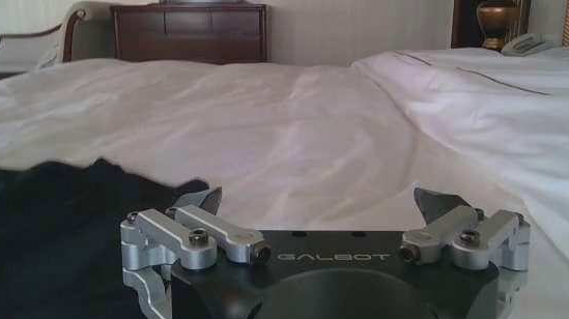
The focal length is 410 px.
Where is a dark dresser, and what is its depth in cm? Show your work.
Location: (216, 32)
Edge pixels: (116, 33), (267, 33)
Span in the image = 267 - 116 = 151 px
True span ≈ 112.9 cm
Depth = focal length * true span / span in the image = 410 * 112.9 / 151 = 306.5 cm
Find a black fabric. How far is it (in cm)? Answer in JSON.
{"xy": [48, 278], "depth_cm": 31.0}
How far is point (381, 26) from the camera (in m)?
3.452
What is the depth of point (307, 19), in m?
3.447
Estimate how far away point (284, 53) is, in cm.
351.2
